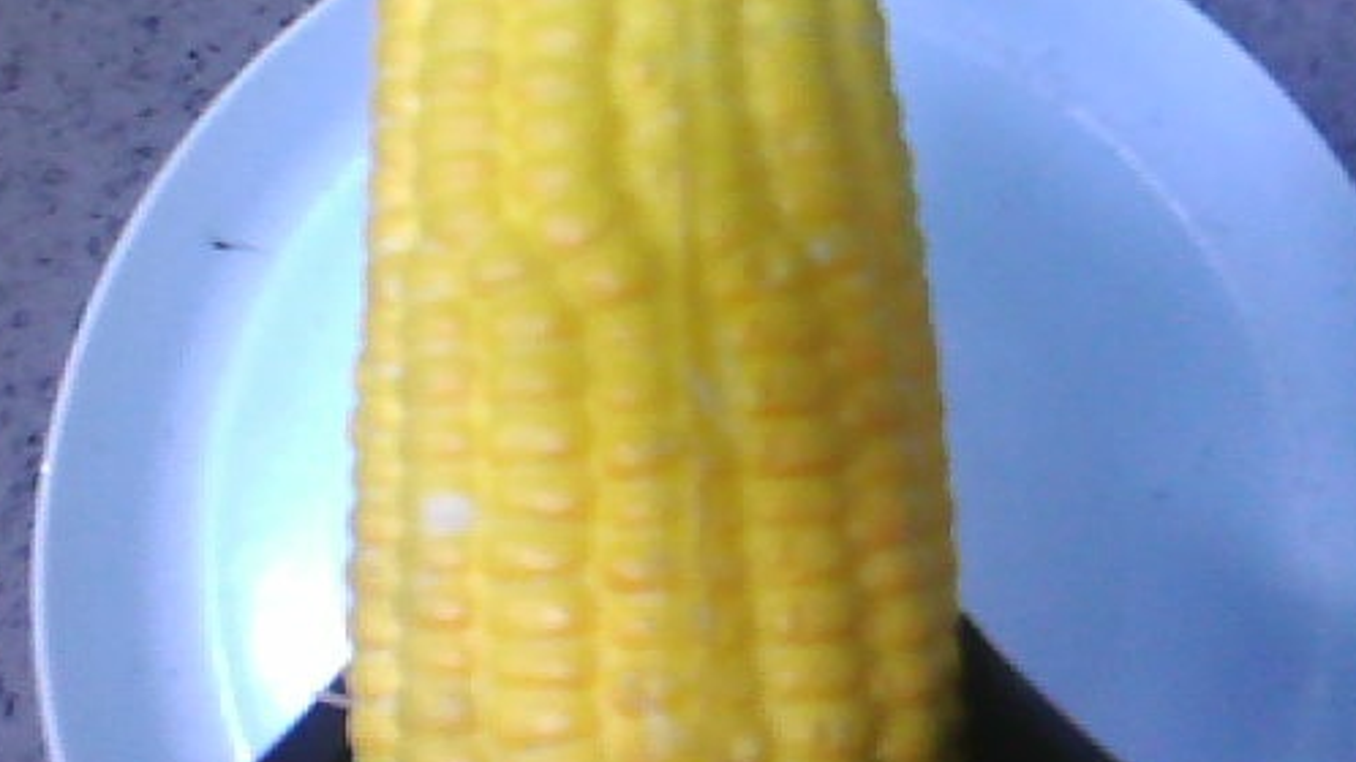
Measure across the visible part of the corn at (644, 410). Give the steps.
True size ≈ 4.1 cm
Endpoints: (360, 410), (943, 410)
Apparent size = 943 − 360 = 583 px
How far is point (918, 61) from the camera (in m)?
0.191
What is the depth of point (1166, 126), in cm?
17.9
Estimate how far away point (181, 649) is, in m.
0.195
